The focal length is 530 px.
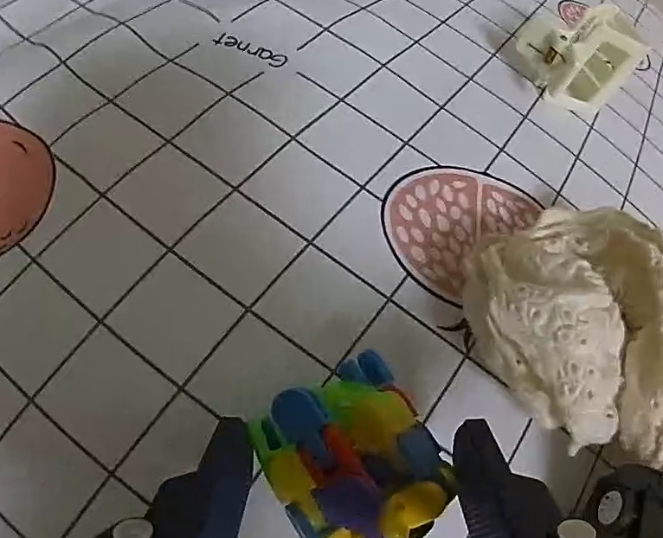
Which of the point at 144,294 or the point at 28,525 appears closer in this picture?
the point at 28,525

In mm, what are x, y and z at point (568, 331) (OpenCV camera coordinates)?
(57, 15, 120)

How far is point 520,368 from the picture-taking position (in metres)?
0.13

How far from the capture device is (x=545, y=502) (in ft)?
0.27

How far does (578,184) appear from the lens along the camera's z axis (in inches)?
8.00

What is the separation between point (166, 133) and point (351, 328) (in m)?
0.09

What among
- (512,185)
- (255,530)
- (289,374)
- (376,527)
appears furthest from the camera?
(512,185)

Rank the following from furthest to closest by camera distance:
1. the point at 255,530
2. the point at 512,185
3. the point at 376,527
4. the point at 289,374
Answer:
the point at 512,185 → the point at 289,374 → the point at 255,530 → the point at 376,527

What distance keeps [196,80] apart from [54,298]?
0.303 ft

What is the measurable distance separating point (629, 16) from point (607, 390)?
12.56 inches

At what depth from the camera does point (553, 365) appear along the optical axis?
0.12 metres

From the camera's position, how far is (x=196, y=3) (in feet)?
0.65

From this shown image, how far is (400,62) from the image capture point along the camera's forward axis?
0.21 meters

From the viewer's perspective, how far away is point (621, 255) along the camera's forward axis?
14.3 centimetres

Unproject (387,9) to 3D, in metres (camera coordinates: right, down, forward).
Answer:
(0.025, -0.121, 0.226)

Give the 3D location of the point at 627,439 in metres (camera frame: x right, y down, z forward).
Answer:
(0.083, 0.047, 0.127)

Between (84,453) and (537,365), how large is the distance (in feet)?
0.38

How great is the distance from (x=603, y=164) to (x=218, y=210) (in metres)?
0.17

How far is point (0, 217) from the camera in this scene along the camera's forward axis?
138 millimetres

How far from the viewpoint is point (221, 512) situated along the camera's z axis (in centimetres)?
8.5

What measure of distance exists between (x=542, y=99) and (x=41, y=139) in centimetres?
20.7

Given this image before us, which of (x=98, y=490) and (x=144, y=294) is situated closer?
(x=98, y=490)

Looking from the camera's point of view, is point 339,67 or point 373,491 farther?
point 339,67
